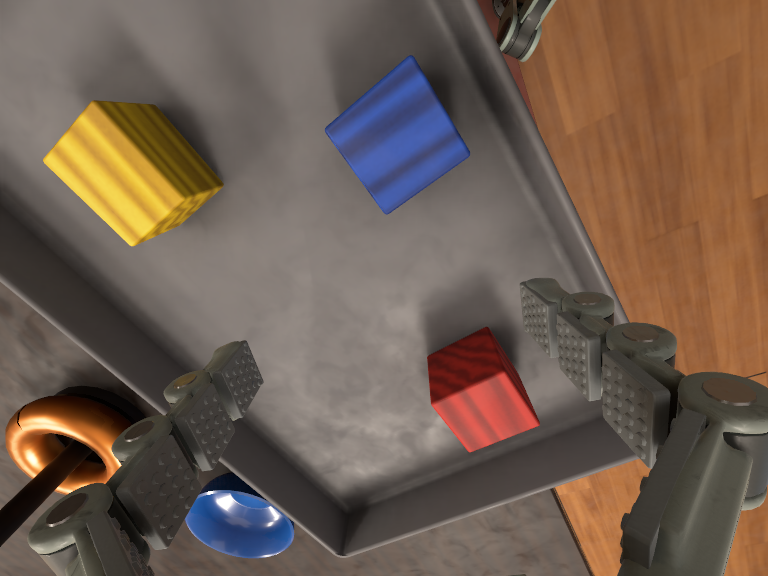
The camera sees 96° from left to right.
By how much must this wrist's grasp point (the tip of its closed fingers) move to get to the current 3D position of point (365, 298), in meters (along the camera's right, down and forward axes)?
(-0.014, -0.012, 0.115)

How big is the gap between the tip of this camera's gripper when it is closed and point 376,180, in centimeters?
7.9

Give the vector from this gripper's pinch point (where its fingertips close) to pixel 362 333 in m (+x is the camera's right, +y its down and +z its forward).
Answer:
(-0.017, 0.017, 0.129)

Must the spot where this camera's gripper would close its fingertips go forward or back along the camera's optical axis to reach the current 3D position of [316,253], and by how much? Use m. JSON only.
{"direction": "forward", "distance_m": 0.102}

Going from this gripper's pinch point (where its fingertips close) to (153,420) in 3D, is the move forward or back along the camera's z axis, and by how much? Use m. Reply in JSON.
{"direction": "back", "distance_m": 0.043}

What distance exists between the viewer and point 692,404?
2.68 inches

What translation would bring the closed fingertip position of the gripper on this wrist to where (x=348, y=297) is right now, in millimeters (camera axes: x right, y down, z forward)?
(-27, -13, 115)

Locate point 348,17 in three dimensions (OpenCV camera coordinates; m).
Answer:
(-0.019, -0.148, 0.189)

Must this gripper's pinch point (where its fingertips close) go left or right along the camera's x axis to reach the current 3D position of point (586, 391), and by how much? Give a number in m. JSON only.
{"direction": "right", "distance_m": 0.060}

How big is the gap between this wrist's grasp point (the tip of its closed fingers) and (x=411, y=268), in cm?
10.9

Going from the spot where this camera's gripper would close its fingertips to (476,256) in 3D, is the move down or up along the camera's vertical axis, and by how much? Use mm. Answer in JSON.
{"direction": "up", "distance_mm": 42}

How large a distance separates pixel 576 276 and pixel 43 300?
368 mm

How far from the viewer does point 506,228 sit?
0.767 feet

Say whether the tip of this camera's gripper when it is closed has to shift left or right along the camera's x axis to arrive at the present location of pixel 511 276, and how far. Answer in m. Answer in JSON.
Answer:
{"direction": "right", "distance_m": 0.091}

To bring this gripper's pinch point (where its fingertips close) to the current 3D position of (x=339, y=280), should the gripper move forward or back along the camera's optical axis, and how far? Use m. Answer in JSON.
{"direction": "forward", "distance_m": 0.110}

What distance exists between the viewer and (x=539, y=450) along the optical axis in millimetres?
303

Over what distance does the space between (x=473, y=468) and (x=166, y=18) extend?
0.41m

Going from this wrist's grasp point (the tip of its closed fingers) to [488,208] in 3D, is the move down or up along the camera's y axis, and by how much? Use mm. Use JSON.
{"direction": "up", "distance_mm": 72}

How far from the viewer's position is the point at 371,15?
188 mm

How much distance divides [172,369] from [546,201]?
0.31m
